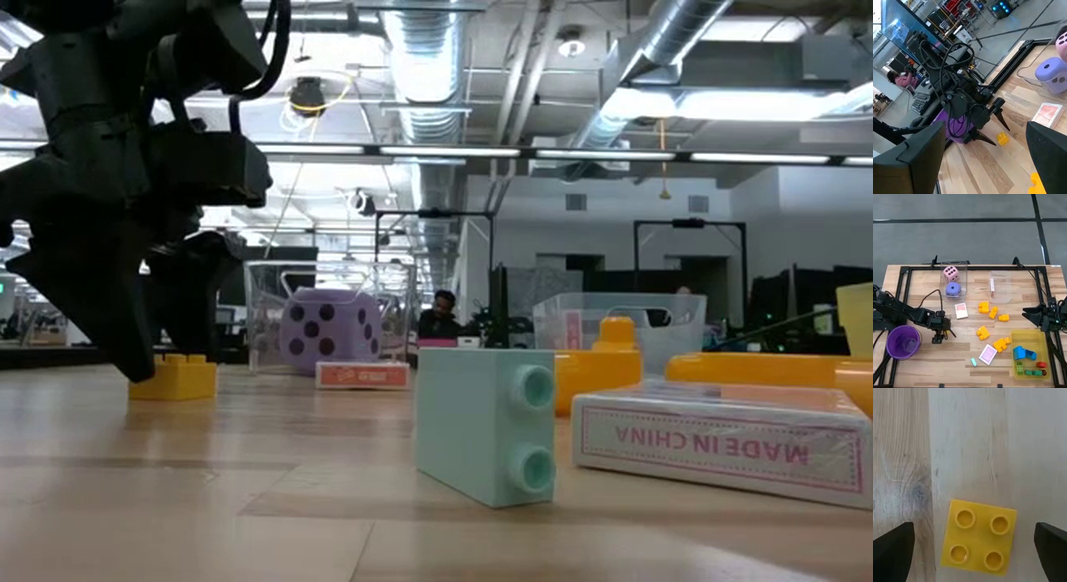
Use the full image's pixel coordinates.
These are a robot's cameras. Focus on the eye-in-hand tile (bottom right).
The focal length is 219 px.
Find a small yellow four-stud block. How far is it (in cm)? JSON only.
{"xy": [980, 537], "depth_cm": 10.1}
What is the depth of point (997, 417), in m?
0.12
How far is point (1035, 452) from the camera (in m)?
0.12
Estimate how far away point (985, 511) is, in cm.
10.1
